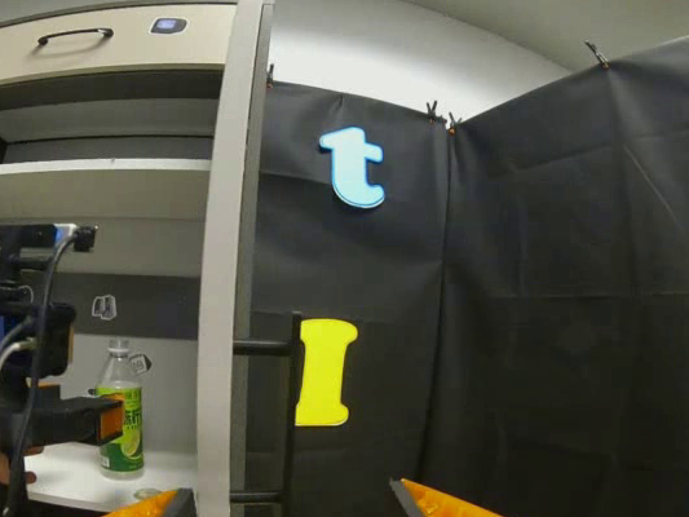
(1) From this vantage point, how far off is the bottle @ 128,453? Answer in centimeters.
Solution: Somewhere near 43.6 cm.
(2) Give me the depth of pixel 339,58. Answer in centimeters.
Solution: 157.1 cm, roughly.
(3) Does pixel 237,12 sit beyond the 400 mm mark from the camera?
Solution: no
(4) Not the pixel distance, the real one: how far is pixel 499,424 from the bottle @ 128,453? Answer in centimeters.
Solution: Close to 84.2 cm.
